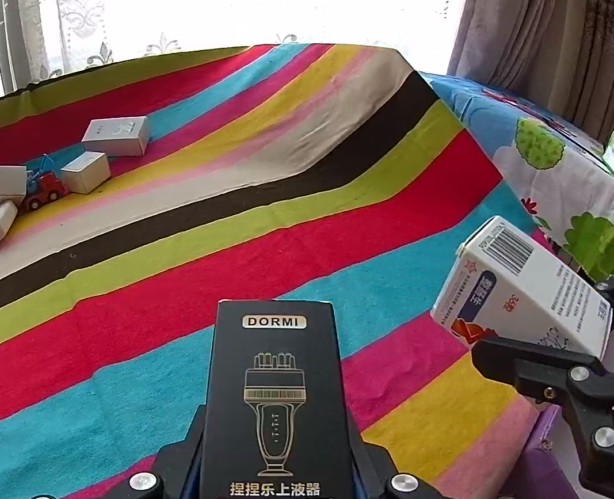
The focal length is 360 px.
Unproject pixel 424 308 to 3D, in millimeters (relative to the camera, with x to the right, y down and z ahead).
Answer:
(84, 39, 241)

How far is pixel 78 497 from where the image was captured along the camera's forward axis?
112 mm

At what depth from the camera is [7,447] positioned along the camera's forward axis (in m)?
0.120

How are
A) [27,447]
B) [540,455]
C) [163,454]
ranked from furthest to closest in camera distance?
[540,455], [27,447], [163,454]

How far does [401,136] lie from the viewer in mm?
374

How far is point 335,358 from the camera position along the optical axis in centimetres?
9.9

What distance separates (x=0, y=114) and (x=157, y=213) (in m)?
0.318

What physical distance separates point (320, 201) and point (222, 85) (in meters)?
0.273

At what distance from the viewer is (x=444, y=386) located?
0.620 ft

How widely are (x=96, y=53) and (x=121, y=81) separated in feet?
0.217

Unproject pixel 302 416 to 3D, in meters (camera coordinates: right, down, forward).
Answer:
(-0.001, 0.042, 0.083)

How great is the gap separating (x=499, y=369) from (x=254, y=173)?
32.8 centimetres

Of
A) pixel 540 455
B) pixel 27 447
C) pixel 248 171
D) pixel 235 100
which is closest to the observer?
pixel 27 447

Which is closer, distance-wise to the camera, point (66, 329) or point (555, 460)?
point (555, 460)

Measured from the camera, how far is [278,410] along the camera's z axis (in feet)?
0.276

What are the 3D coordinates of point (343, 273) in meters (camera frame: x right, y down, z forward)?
(0.027, 0.017, 0.262)

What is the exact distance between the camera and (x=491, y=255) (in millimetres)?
116

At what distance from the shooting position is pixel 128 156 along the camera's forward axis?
41.1cm

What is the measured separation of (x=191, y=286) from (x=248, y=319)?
145 mm

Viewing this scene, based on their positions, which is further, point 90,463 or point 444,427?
point 444,427

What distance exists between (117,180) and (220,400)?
0.374 meters

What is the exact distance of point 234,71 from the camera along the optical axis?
1.617ft

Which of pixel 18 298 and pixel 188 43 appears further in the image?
pixel 188 43
